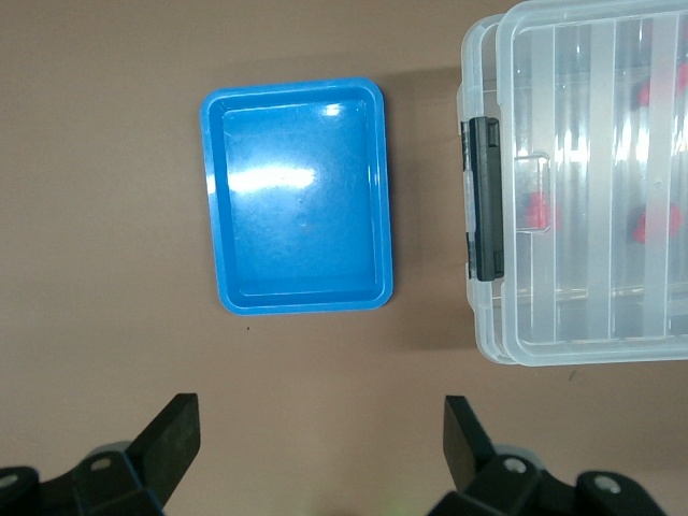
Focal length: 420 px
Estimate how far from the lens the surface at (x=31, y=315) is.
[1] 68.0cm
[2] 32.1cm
1
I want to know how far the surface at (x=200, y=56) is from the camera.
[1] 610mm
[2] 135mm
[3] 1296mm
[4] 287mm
1
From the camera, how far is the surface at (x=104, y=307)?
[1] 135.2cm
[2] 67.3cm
2
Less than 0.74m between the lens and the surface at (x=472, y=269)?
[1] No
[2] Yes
2
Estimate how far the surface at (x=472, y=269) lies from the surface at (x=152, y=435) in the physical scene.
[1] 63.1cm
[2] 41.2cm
2
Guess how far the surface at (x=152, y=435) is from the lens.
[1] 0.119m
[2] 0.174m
1
